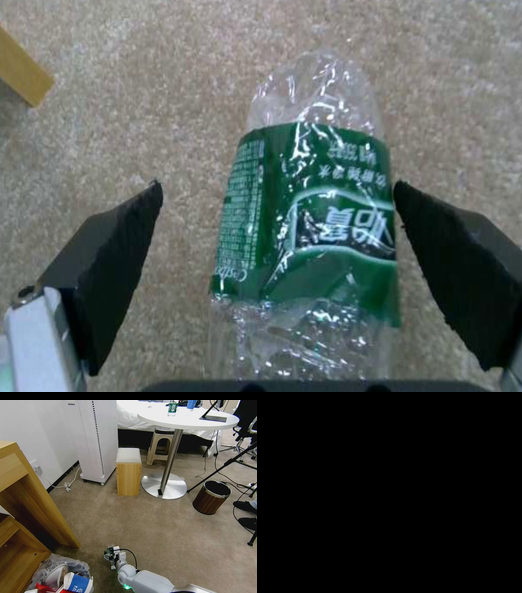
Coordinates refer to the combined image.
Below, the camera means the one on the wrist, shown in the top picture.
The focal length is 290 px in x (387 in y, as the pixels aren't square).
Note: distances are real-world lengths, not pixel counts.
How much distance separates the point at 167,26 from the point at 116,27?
5.2 cm

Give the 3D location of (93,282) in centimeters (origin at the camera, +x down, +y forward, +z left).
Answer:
(1.7, 7.5, 4.5)

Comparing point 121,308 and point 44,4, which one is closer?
point 121,308

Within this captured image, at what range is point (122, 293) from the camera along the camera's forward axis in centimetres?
9.1

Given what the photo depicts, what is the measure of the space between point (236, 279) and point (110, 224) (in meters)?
0.05

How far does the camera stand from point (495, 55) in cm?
16.0

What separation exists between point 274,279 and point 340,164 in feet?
0.14

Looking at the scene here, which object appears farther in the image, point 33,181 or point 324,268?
point 33,181

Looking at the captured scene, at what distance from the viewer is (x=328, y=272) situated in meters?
0.10

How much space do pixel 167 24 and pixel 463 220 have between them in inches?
8.97

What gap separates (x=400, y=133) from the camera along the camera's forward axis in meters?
0.16

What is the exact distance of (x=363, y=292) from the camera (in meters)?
0.10

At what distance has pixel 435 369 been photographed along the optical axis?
0.12 meters

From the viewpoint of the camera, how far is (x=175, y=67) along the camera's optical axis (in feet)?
0.69

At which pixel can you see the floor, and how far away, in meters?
(150,88), 0.211 meters

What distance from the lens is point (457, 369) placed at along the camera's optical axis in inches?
4.67

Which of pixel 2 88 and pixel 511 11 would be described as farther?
pixel 2 88

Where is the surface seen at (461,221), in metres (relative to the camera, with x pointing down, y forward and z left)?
(0.006, 0.089, -0.063)
